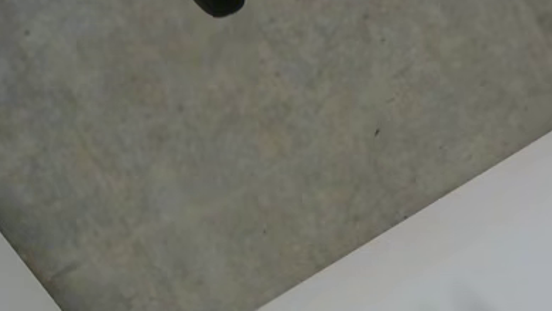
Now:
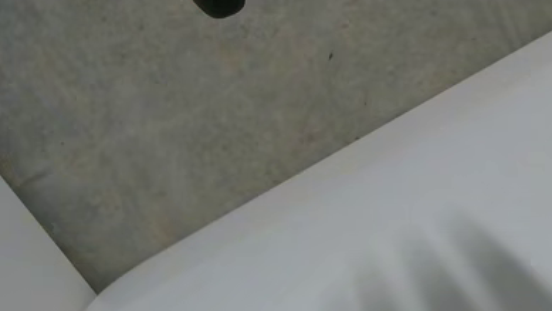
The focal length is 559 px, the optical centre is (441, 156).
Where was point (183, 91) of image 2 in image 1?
[223, 174]
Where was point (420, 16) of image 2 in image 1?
[470, 86]
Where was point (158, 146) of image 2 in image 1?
[195, 233]
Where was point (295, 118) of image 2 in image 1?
[340, 198]
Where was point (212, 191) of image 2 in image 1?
[252, 278]
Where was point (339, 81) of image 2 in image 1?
[386, 158]
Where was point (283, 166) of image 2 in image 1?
[327, 250]
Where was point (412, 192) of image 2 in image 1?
[488, 304]
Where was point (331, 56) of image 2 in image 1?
[377, 131]
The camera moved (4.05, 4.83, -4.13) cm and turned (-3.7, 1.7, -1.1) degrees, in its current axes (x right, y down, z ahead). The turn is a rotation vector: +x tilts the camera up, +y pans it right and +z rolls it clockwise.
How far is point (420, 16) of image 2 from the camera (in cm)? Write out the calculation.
Same point in image 1: (470, 86)
Lens distortion: small
Corrected for the turn = (470, 86) rotated by (3.7, -1.7, 1.1) degrees = (455, 50)
Shift in x = 455 - 420 = 35 px
Pixels from centre = 455 - 441 = 14 px
Depth = (focal length * move right - pixels from centre * move ahead) / shift = (559 * 4.05 - 14 * (-4.13)) / 35 = (2263.95 - (-57.82)) / 35 = 2321.77 / 35 = 66.3 cm
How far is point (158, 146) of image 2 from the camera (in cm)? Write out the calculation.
Same point in image 1: (195, 233)
Lens distortion: small
Corrected for the turn = (195, 233) rotated by (3.7, -1.7, 1.1) degrees = (176, 192)
Shift in y = 192 - 146 = 46 px
Pixels from centre = 192 - 156 = 36 px
Depth = (focal length * move down - pixels from centre * move ahead) / shift = (559 * 4.83 - 36 * (-4.13)) / 46 = (2699.97 - (-148.68)) / 46 = 2848.65 / 46 = 61.9 cm
